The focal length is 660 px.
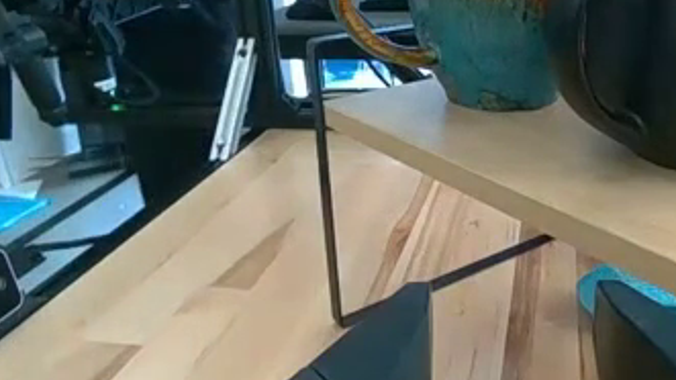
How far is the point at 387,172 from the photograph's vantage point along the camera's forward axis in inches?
25.15

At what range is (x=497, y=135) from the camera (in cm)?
29.6

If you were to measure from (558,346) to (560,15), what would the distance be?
0.728 feet

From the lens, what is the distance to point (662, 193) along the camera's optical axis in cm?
22.6

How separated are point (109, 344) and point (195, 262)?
0.358ft

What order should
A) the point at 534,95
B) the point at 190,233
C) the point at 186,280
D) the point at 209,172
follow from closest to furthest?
the point at 534,95 < the point at 186,280 < the point at 190,233 < the point at 209,172

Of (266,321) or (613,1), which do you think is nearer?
(613,1)

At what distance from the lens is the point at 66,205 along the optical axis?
3.100 metres

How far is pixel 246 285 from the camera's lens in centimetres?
48.2

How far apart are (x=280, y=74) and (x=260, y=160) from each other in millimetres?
148

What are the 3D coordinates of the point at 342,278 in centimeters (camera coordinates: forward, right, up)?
(46.8, 0.5, -6.2)

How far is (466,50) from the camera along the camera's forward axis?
0.309m

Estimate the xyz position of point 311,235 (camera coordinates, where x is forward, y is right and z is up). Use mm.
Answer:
(547, -19, -37)

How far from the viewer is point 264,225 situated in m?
0.576

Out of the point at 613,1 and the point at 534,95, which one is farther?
the point at 534,95

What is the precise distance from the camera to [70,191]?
325.0cm

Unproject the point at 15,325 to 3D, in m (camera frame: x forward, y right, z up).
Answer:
(0.467, -0.203, -0.087)

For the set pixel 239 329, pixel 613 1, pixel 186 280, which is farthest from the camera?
pixel 186 280

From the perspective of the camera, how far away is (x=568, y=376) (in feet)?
1.134

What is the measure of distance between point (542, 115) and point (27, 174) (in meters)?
3.471

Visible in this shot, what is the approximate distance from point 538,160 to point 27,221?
9.919ft

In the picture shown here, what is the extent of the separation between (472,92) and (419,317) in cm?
25.3
